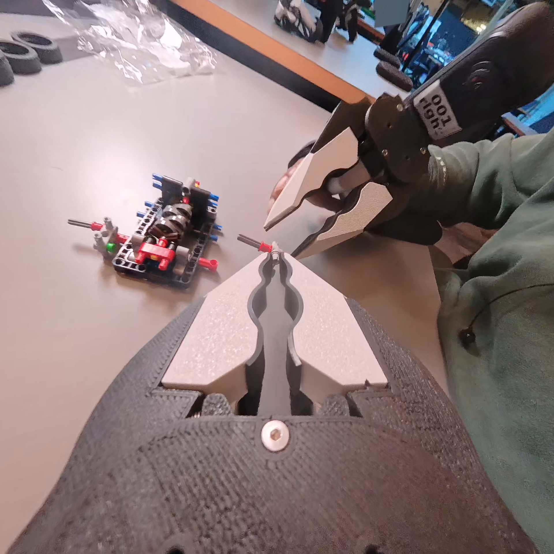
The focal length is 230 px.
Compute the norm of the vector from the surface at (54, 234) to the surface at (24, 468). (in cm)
Around 14.8 centimetres.
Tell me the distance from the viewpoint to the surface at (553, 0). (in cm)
It's about 403.4 centimetres away.
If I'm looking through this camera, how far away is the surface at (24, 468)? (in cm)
It's about 11.1 centimetres away.
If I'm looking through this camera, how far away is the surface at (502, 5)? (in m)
That's 3.954 metres.
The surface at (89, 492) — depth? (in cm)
4.3 centimetres or so.
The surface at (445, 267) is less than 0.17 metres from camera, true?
no
